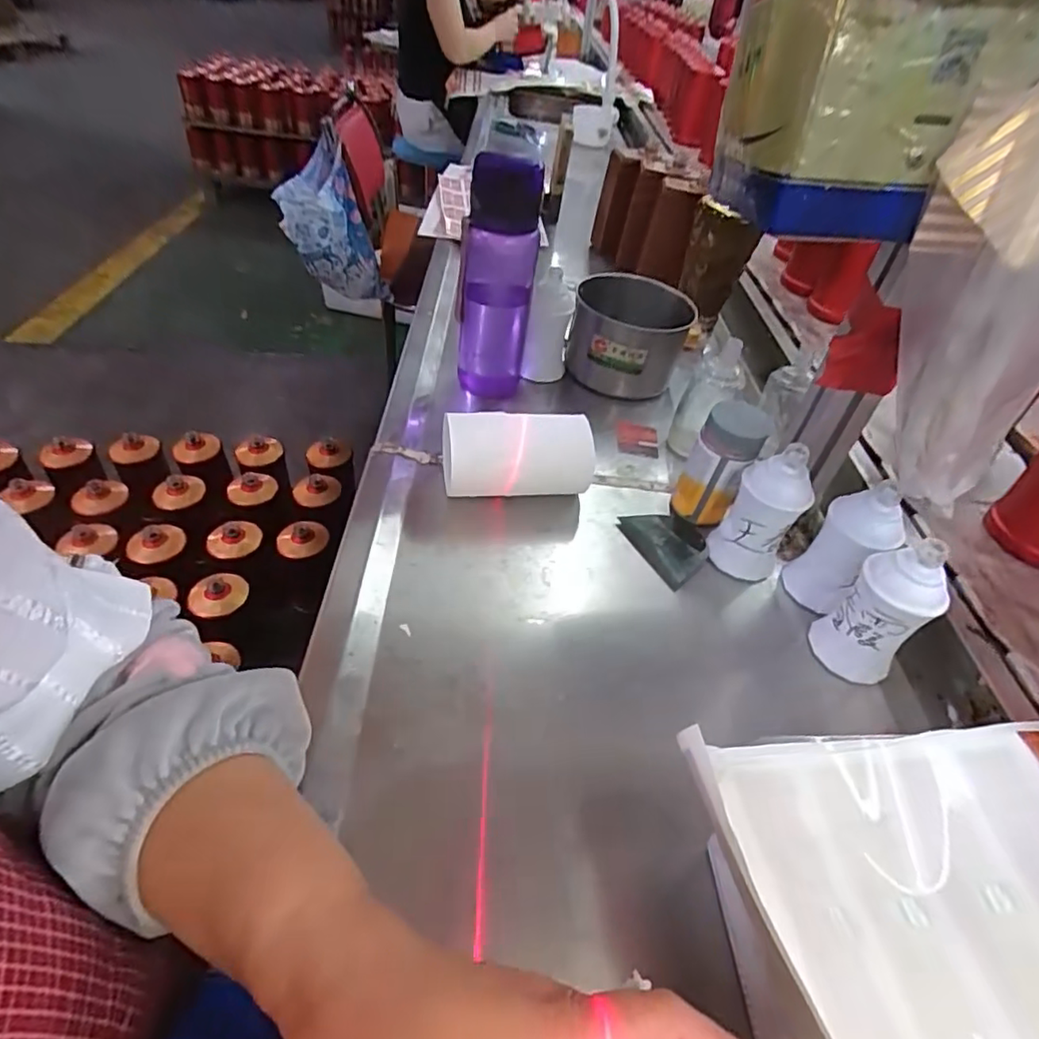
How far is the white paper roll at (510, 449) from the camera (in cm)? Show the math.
Edge pixels: (442, 454), (595, 454)
Actual size ≈ 13.8 cm
Apparent size = 595 − 442 = 153 px
Focal length ≈ 600 px
Distance from the camera = focal length × actual size ÷ apparent size = 600 × 13.8 ÷ 153 = 54.1 cm
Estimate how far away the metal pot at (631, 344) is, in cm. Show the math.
Edge pixels: (571, 324), (693, 324)
Actual size ≈ 14.5 cm
Apparent size = 693 − 571 = 122 px
Distance from the camera = focal length × actual size ÷ apparent size = 600 × 14.5 ÷ 122 = 71.3 cm
